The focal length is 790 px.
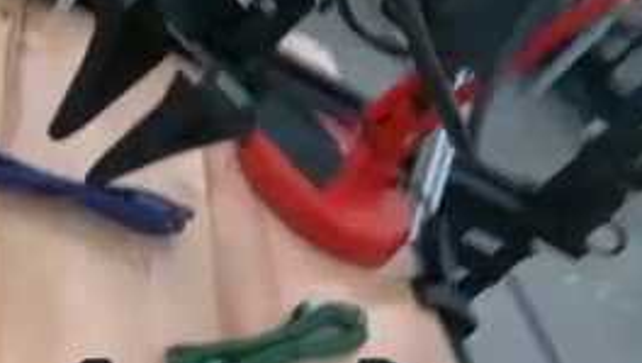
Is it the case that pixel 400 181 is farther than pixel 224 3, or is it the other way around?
pixel 400 181

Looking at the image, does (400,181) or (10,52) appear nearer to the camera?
(10,52)

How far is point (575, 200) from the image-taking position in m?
0.862

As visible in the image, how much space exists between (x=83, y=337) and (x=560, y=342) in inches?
118.88

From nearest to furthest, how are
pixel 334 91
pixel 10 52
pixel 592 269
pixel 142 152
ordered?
pixel 142 152 < pixel 10 52 < pixel 334 91 < pixel 592 269

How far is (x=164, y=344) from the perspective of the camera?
385 mm

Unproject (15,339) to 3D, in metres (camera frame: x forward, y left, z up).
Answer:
(0.323, 0.133, -0.068)

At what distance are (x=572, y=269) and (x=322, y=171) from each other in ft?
12.116

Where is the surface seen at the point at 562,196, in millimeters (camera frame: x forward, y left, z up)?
(869, -242, -18)

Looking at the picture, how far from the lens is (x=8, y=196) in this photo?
1.273 feet

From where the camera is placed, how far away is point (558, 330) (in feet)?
10.605

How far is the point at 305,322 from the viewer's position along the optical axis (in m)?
0.457

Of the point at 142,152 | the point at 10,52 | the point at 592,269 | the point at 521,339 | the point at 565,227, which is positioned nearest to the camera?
the point at 142,152

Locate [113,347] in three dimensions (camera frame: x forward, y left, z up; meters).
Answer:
(0.360, 0.099, -0.078)

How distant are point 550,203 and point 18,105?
595 millimetres

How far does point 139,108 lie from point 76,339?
22.5cm

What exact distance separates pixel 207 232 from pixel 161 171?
53mm

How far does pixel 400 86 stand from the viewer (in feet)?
1.920

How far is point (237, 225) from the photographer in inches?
20.14

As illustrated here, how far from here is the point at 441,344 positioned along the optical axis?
1.885ft

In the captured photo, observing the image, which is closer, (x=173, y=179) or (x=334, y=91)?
(x=173, y=179)

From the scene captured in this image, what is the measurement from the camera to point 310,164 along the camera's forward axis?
0.345 meters

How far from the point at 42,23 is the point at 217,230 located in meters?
0.198
